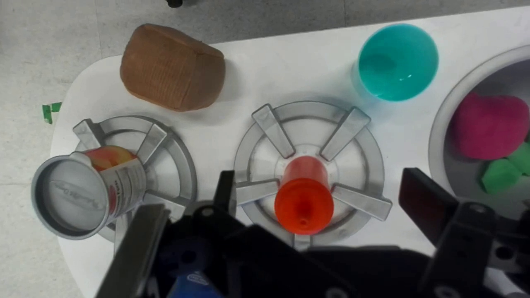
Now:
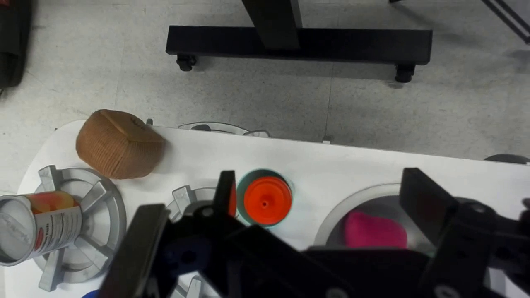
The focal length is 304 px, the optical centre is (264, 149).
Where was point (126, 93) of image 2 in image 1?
[112, 48]
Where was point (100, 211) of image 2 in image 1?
[162, 160]
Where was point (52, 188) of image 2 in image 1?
[96, 145]
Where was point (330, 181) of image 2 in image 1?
[440, 63]
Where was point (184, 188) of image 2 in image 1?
[267, 106]
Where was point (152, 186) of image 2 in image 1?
[218, 119]
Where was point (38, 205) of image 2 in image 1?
[98, 162]
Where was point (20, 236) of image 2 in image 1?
[87, 202]
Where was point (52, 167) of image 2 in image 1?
[88, 121]
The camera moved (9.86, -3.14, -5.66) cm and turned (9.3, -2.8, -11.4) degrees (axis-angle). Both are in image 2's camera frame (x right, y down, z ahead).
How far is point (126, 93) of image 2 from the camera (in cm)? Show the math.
Same point in image 1: (112, 48)
Lens distortion: small
With the camera's turn undone = (112, 48) rotated by (-9.3, 2.8, 11.4) degrees = (153, 77)
Shift in x = 153 - 126 = 27 px
Pixels from centre = 153 - 264 = -111 px
Depth = (focal length * move right - pixels from centre * move ahead) / shift = (304 * 9.86 - (-111) * (-5.66)) / 27 = (2997.44 - 628.26) / 27 = 2369.18 / 27 = 87.7 cm
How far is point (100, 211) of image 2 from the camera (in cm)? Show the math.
Same point in image 1: (162, 160)
Lens distortion: small
With the camera's turn undone = (162, 160) rotated by (-9.3, 2.8, 11.4) degrees = (172, 190)
Shift in x = 172 - 100 = 72 px
Pixels from centre = 172 - 264 = -92 px
Depth = (focal length * move right - pixels from centre * move ahead) / shift = (304 * 9.86 - (-92) * (-5.66)) / 72 = (2997.44 - 520.72) / 72 = 2476.72 / 72 = 34.4 cm
